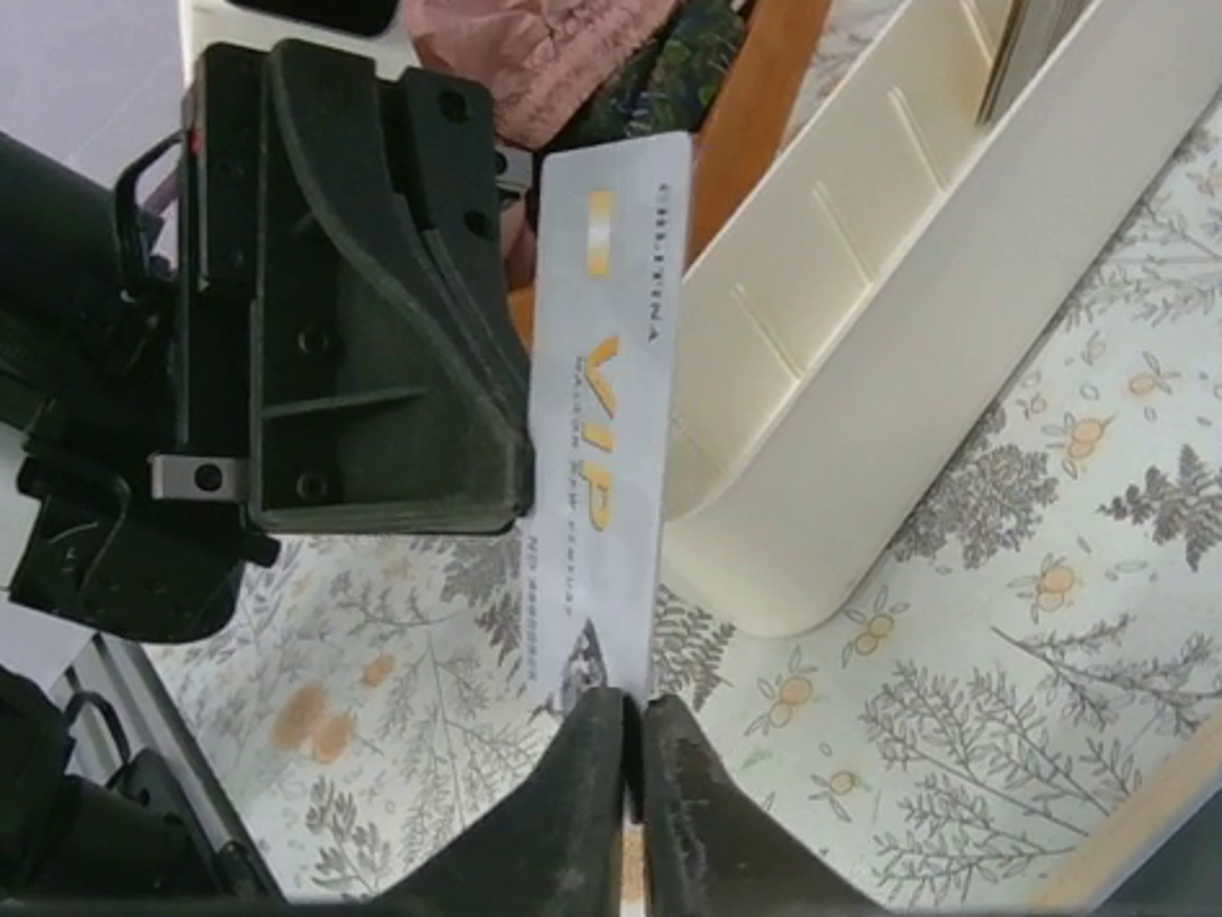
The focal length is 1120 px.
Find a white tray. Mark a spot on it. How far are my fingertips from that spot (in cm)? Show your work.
Where the fingertips would meet: at (635, 714), depth: about 14.9 cm
White tray: at (900, 357), depth: about 36.8 cm
Ahead = object depth - fingertip depth = 36.8 - 14.9 = 21.9 cm
Right of the fingertips: about 8.6 cm
Down from the fingertips: about -9.0 cm
Total distance = sqrt(ahead^2 + right^2 + down^2) = sqrt(21.9^2 + 8.6^2 + (-9.0)^2) = 25.2 cm
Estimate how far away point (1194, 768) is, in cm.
28.7
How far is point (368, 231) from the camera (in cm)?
21.2
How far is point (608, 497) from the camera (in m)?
0.155
